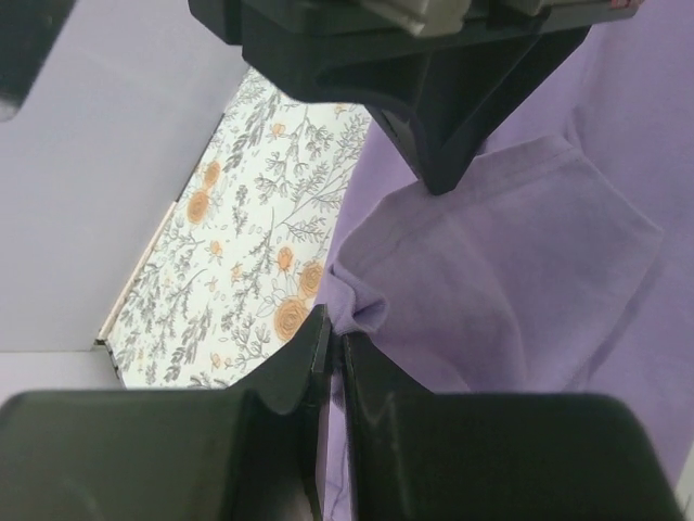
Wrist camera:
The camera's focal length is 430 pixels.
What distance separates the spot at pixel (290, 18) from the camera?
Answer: 2.6 in
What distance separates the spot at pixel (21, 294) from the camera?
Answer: 19.4 in
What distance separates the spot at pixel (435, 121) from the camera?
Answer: 5.2 in
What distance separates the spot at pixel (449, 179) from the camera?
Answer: 6.6 in
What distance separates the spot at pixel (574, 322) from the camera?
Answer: 7.9 in
